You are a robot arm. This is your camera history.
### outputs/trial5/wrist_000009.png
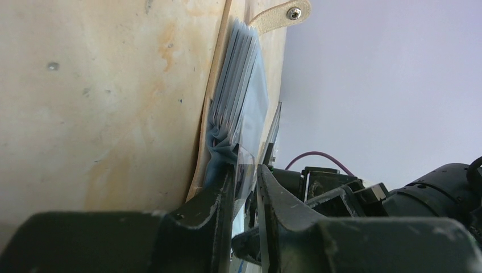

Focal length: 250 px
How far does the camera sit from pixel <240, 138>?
About 13.1 centimeters.
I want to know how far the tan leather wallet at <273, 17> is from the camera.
About 16.5 centimeters.
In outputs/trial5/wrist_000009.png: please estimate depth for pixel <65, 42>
About 4.6 centimeters.
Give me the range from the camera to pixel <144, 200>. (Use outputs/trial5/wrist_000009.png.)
About 8.1 centimeters.
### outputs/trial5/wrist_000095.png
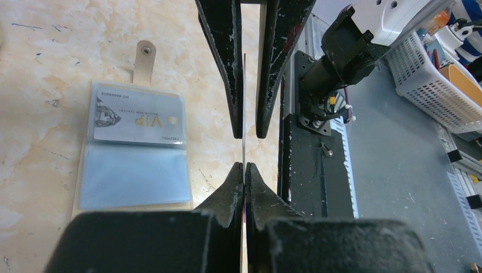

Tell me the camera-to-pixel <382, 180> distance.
About 44.7 centimeters.
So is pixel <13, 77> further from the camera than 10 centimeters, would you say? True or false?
True.
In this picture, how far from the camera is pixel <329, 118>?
About 40.5 centimeters.
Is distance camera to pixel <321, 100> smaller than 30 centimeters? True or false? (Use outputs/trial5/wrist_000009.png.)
False.
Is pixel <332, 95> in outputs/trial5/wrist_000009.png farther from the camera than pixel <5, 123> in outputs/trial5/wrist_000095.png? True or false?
True.
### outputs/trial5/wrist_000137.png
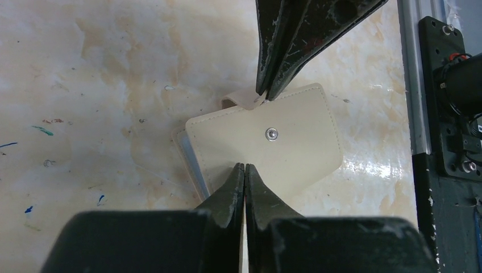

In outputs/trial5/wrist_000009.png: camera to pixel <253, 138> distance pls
About 16.2 centimeters.
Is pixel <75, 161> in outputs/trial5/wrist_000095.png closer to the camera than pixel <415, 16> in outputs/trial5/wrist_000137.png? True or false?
True.
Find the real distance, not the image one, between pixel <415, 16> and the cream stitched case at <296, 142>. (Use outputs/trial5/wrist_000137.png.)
About 27.6 centimeters.
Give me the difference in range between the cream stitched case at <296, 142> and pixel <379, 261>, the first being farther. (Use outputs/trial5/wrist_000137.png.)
About 14.3 centimeters.
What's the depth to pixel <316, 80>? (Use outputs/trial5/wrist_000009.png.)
About 64.5 centimeters.
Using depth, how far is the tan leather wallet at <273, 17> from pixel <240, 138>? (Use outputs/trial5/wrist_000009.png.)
About 9.0 centimeters.
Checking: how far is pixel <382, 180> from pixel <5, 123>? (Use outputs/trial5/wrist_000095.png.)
About 52.5 centimeters.
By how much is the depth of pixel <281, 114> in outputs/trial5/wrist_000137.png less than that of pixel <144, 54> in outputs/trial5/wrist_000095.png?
11.6 centimeters.
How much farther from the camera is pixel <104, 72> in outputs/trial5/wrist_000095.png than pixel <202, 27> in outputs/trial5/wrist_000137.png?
8.6 centimeters.
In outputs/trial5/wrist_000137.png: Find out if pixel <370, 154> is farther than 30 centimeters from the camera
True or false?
False.
